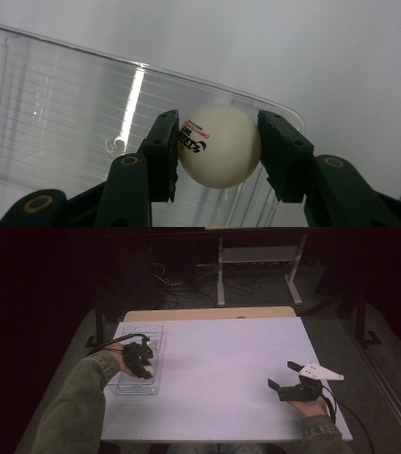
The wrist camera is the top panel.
The camera sees the white ping-pong ball at (217, 146) at a depth of 0.08 meters.
Point (397, 123) has a depth from the camera of 0.18 meters.
The distance from the camera to point (205, 89) comes out to 0.18 meters.
In terms of distance to the camera, between point (215, 167) and point (346, 115) the larger belongs to point (346, 115).
Measured from the camera, the farther of point (176, 200) and point (285, 192) is point (176, 200).
Point (64, 69) sits 0.19 meters from the camera.
